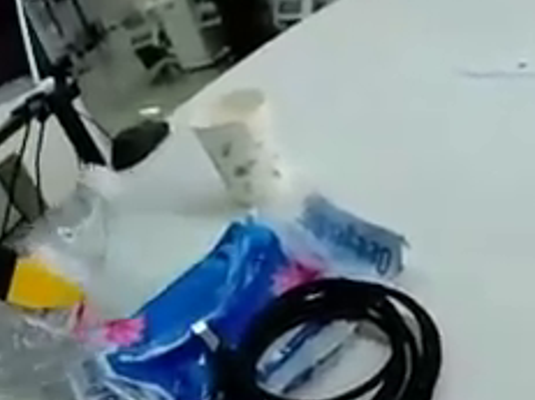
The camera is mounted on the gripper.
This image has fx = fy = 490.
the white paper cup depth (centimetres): 36.0
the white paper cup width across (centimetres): 5.2
